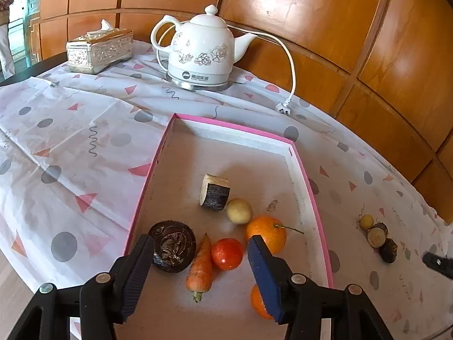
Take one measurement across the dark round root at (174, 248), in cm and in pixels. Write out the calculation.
Actual span ~ 4.5 cm
Edge pixels: (169, 219), (178, 272)
Span in pixels = sqrt((178 - 169)**2 + (272 - 219)**2) = 54 px
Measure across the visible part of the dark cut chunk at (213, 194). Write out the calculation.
Actual span ~ 3.2 cm
Edge pixels: (210, 209), (218, 177)
Span in pixels = sqrt((218 - 210)**2 + (209 - 177)**2) = 33 px
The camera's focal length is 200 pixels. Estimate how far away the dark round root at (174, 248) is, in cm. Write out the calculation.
Distance = focal length * actual span / span in pixels = 200 * 4.5 / 54 = 16.7 cm
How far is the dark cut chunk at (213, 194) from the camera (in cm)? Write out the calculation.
Distance = focal length * actual span / span in pixels = 200 * 3.2 / 33 = 19.4 cm
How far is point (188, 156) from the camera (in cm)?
26.0
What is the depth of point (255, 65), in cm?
45.6
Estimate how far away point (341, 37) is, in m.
0.295
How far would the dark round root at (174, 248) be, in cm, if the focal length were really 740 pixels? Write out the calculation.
Distance = focal length * actual span / span in pixels = 740 * 4.5 / 54 = 61.7 cm
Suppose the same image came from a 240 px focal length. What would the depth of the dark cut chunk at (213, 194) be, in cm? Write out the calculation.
Distance = focal length * actual span / span in pixels = 240 * 3.2 / 33 = 23.3 cm
